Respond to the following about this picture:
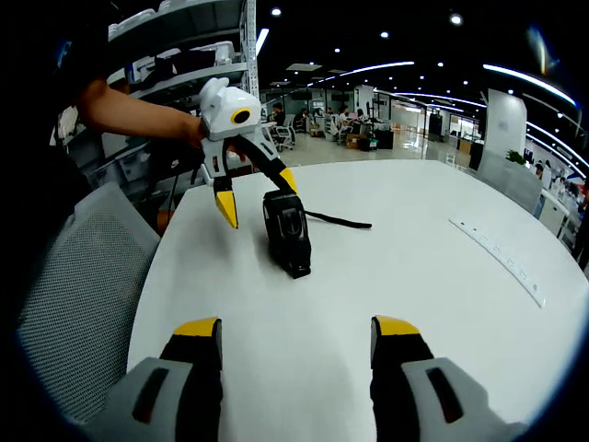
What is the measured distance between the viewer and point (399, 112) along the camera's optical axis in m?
4.573

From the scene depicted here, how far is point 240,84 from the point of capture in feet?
3.823

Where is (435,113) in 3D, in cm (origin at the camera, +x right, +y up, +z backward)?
(433.3, 356.9, -419.1)

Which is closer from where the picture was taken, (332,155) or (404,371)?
(404,371)

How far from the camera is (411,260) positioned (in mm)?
244

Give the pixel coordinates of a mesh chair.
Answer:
(69,286)

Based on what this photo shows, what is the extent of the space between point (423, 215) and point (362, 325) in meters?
0.290

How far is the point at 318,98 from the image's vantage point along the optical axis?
514.9 cm

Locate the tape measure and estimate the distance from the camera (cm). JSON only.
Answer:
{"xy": [288, 228], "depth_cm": 22.1}

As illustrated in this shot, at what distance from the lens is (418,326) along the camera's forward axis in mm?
159

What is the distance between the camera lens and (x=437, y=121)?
4149mm

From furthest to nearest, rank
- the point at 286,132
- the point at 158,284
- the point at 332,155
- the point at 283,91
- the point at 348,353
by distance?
1. the point at 283,91
2. the point at 286,132
3. the point at 332,155
4. the point at 158,284
5. the point at 348,353

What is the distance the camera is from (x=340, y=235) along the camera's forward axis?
0.304 meters

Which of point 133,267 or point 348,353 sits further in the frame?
point 133,267

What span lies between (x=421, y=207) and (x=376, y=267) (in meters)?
0.236

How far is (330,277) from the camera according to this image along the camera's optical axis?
232mm

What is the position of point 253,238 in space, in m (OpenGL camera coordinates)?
(-0.071, -0.017, -0.307)

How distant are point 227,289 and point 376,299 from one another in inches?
6.98

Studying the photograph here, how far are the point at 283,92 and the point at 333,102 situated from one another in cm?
159.3
